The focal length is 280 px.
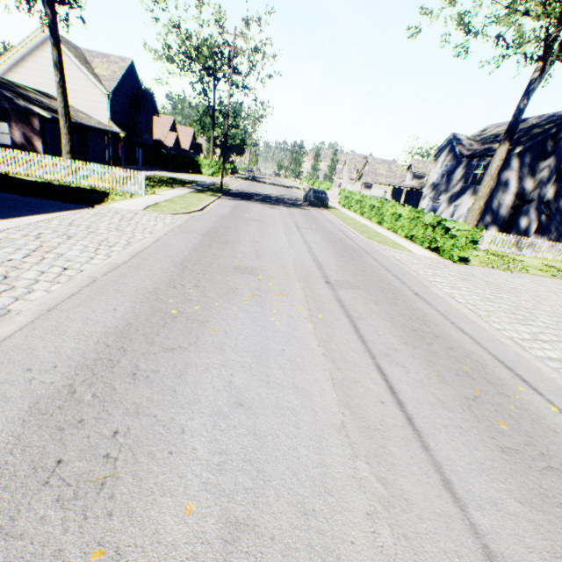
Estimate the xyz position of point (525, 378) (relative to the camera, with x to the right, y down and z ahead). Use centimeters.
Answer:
(432, 173, 496)

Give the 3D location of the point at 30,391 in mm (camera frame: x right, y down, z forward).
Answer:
(-2734, 1202, 3064)

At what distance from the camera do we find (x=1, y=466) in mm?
2352

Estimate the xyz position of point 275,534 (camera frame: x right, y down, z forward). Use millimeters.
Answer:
(-46, 2021, 2242)

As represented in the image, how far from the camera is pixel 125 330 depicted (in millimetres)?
4332

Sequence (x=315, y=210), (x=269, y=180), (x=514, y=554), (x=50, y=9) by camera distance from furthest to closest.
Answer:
1. (x=269, y=180)
2. (x=315, y=210)
3. (x=50, y=9)
4. (x=514, y=554)

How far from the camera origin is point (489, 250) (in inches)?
769

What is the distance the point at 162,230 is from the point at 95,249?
3.07m

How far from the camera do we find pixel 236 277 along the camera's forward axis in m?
7.14

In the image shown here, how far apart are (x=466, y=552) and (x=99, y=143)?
3635cm

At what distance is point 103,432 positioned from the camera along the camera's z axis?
9.10 feet

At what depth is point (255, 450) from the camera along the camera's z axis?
9.43ft

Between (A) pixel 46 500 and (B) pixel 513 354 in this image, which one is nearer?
(A) pixel 46 500

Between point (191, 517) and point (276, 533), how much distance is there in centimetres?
69

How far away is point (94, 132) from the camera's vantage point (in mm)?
27047

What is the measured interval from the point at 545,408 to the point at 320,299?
4.25 m

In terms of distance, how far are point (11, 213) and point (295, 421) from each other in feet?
36.2

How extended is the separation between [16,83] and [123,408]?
33764 mm

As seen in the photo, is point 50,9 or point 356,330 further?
point 50,9

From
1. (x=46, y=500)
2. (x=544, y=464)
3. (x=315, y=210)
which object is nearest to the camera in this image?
(x=46, y=500)

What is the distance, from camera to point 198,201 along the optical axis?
1714 cm

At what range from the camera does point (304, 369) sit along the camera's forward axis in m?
4.21

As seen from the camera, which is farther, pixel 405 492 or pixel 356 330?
pixel 356 330
